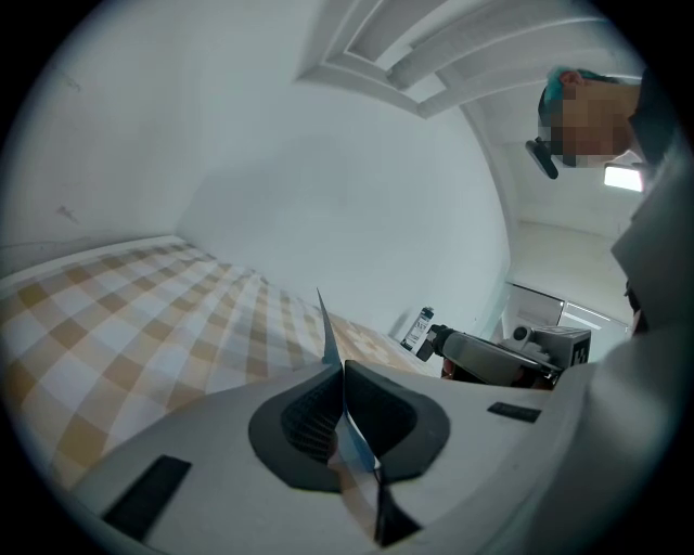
whats closer to the camera the surface at (305, 261) or the surface at (249, 299) Answer: the surface at (249, 299)
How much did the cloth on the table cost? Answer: I can't tell what the cloth cost from a photo.
In this image, which is closer: the surface at (479, 249) or the small bottle at (419, 327)? Answer: the small bottle at (419, 327)
From this vantage point, how far off is the surface at (399, 184)? Answer: 66.5 cm
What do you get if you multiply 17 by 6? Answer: Multiplying 17 by 6 gives 102.
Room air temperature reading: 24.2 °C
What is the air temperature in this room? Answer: 24.2 °C
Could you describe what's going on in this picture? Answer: A wide fisheye view shows a pale gripper with dark fingertips closed around a thin, pointed, bluish item. Beyond it is a tan and white checked surface against a plain white wall, with a small bottle and some equipment to the right. A person with a blurred-out face leans in at the upper right.
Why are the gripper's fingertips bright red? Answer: They aren't red; the gripper's fingertips are dark grey or black.
